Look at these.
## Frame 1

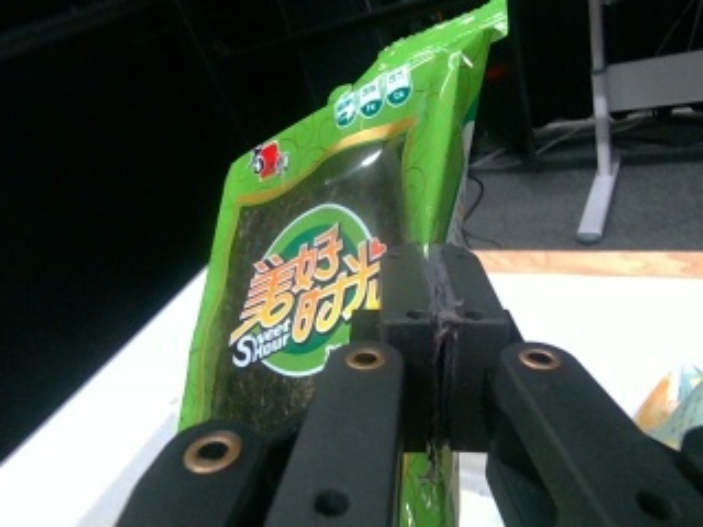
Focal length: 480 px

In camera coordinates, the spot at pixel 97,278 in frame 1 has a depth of 1.17 m.
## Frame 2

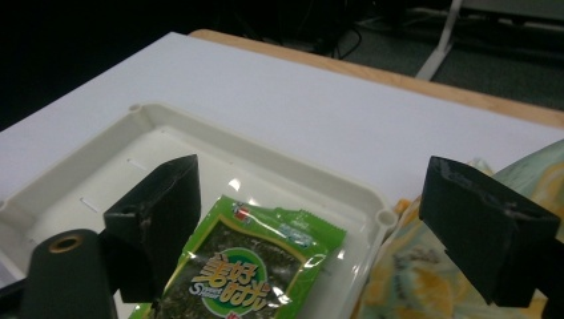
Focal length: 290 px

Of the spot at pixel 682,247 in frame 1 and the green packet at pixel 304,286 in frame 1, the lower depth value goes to the green packet at pixel 304,286 in frame 1.
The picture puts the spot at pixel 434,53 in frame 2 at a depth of 1.48 m.
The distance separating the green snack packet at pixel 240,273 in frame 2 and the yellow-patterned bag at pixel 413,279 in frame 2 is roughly 0.14 m.
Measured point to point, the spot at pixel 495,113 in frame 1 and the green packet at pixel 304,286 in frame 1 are 1.91 m apart.
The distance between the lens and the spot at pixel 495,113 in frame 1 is 1.85 m.
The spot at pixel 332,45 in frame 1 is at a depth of 1.39 m.
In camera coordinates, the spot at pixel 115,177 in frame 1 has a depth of 1.21 m.
